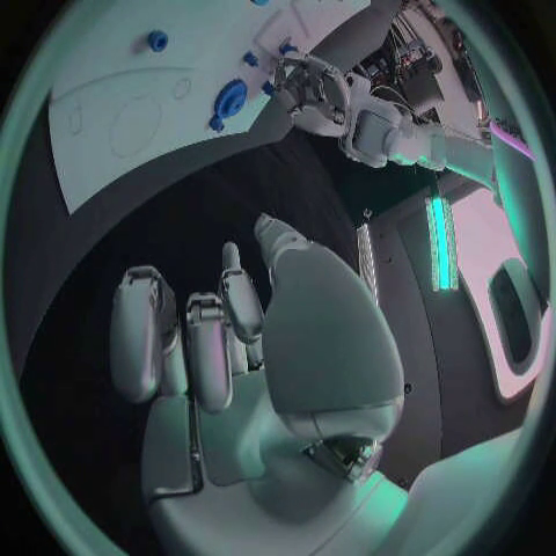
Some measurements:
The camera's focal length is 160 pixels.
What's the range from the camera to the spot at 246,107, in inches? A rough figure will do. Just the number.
10
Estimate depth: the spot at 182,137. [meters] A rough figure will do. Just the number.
0.18
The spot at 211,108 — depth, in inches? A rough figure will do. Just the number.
7
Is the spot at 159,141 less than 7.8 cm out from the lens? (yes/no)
No.
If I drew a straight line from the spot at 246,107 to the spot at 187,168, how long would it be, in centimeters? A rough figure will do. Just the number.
16
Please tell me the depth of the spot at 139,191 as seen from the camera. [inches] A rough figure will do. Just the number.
7
